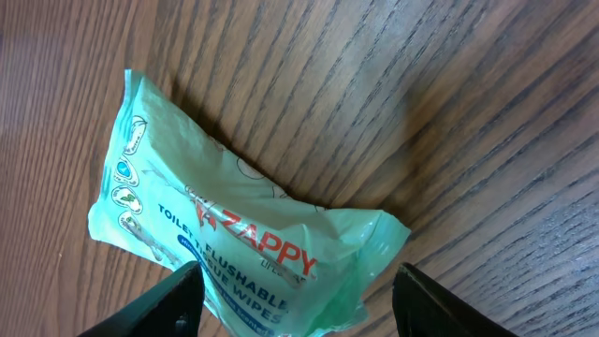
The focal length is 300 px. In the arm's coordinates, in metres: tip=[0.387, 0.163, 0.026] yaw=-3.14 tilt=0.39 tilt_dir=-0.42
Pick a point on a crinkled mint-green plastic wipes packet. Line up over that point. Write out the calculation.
Crinkled mint-green plastic wipes packet: pixel (242, 233)
Going straight down, the gripper lands at: (296, 277)
Offset right in the image ~ -0.018 m
Offset up in the image ~ 0.012 m
Image right, in the arm's axes = (cos(yaw), sin(yaw)) = (cos(-3.14), sin(-3.14)) = (-1.000, -0.002)
Image up, in the arm's axes = (-sin(yaw), cos(yaw)) = (0.002, -1.000)
Move = offset right * image right + offset up * image up = -0.018 * (-1.000, -0.002) + 0.012 * (0.002, -1.000) = (0.018, -0.012) m
New position = tip + move = (0.387, 0.163) + (0.018, -0.012) = (0.405, 0.151) m
Distance to move = sqrt(0.018**2 + (-0.012)**2) = 0.022 m
Already lined up (within 0.02 m)? 0.022 >= 0.02, so no
